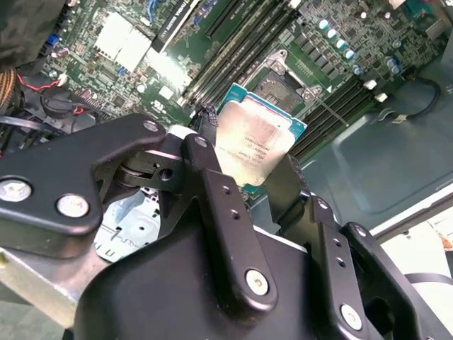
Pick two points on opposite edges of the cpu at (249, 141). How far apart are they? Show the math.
Real size ≈ 4.1 cm
Endpoints: (217, 122), (280, 159)
Size in pixels = √((280 − 217)² + (159 − 122)²) = 73 px
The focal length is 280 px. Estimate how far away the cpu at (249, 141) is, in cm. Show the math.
Distance = focal length × real size ÷ size in pixels = 280 × 4.1 ÷ 73 = 15.7 cm
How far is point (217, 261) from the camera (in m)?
0.068
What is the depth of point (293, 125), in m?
0.149
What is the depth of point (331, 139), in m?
0.341
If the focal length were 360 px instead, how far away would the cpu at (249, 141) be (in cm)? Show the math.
Distance = focal length × real size ÷ size in pixels = 360 × 4.1 ÷ 73 = 20.2 cm
